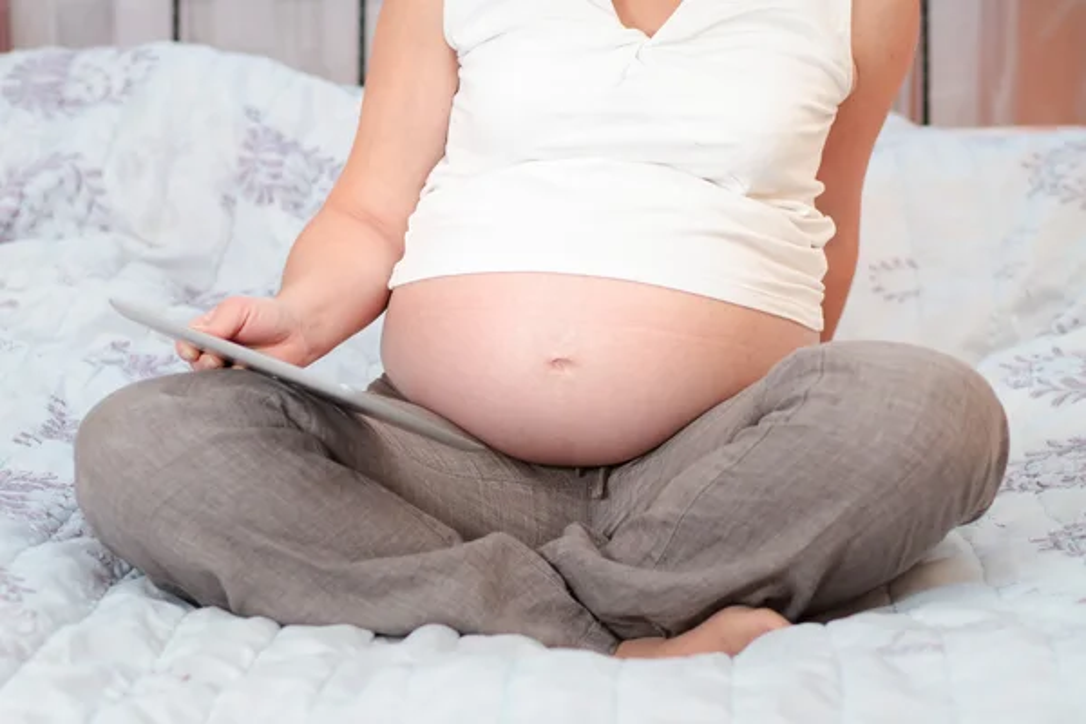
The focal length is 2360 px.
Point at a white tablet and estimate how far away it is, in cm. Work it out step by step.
Location: (306, 379)
Edge pixels: (111, 303), (484, 447)
Apparent span = √((484 - 111)² + (447 - 303)²) = 400 px
True span ≈ 24.7 cm
Depth = focal length × true span / apparent span = 2360 × 24.7 / 400 = 145.7 cm
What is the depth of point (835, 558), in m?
1.44
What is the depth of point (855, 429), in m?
1.43
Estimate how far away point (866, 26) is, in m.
1.78
